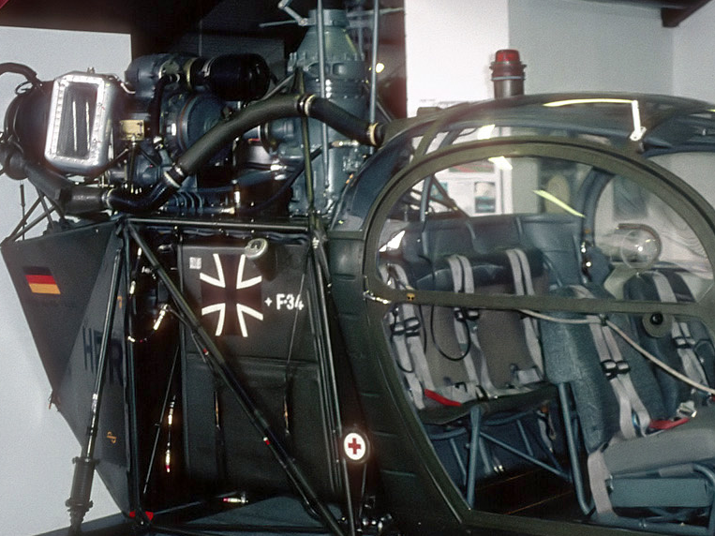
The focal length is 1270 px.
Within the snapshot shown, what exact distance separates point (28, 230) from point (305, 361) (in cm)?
171

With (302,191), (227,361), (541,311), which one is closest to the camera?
(541,311)

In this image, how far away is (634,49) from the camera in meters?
8.95

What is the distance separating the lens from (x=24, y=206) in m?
5.26

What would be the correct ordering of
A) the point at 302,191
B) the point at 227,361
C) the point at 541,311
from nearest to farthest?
the point at 541,311 < the point at 227,361 < the point at 302,191

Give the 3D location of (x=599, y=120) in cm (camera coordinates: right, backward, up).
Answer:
(68, -356, 41)

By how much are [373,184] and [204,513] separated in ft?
4.87

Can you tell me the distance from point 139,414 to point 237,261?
781 mm

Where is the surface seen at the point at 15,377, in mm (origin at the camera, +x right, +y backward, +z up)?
(-1383, -5293, -447)

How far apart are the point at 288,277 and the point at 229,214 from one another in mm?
401

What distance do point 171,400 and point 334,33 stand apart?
1.51 m

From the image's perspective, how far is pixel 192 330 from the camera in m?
4.14

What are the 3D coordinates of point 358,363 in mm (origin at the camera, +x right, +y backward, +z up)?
(3, -3785, -283)

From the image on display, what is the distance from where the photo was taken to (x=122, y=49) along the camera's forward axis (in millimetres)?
5668

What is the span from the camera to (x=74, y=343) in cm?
488

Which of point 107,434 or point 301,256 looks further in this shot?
point 107,434

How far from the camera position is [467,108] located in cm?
373

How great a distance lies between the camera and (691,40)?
29.8 ft

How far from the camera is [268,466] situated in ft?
13.9

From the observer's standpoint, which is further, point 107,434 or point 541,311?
point 107,434

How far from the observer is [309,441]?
404cm

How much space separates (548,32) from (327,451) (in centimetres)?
520

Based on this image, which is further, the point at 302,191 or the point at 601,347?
the point at 302,191
